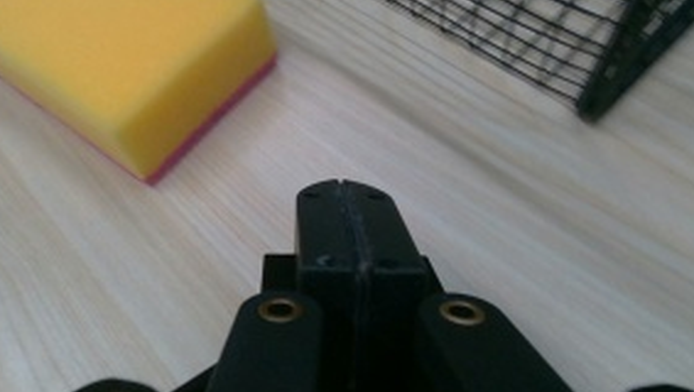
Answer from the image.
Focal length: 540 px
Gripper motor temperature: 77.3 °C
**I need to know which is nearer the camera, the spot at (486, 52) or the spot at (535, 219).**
The spot at (535, 219)

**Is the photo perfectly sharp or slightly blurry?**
Blurry

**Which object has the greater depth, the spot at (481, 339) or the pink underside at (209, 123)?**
The pink underside at (209, 123)

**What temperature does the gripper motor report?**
77.3 °C

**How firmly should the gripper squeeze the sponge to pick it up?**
Gently, since it's soft

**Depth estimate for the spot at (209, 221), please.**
164 millimeters

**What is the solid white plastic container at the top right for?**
It's black wire mesh, not solid white plastic

